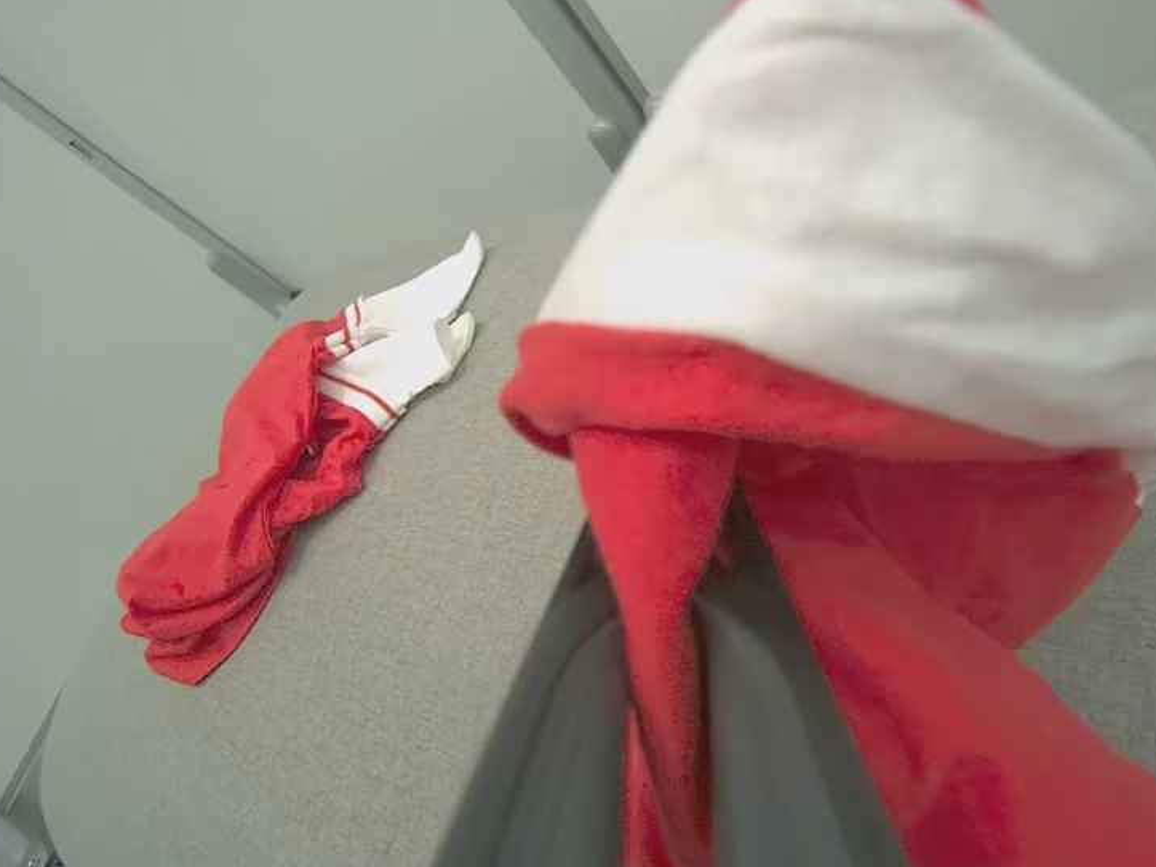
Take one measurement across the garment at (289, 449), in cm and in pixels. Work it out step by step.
True size ~ 28.4 cm
Edge pixels: (143, 637), (433, 267)
Size in the image = sqrt((433 - 143)**2 + (637 - 267)**2) = 470 px
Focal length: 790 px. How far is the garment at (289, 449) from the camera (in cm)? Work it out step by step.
Depth = focal length * true size / size in the image = 790 * 28.4 / 470 = 47.7 cm
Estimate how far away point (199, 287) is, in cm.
133.9
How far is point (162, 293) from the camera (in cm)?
129.9
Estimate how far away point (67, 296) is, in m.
1.195
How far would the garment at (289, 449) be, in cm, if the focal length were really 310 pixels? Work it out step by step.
Depth = focal length * true size / size in the image = 310 * 28.4 / 470 = 18.7 cm
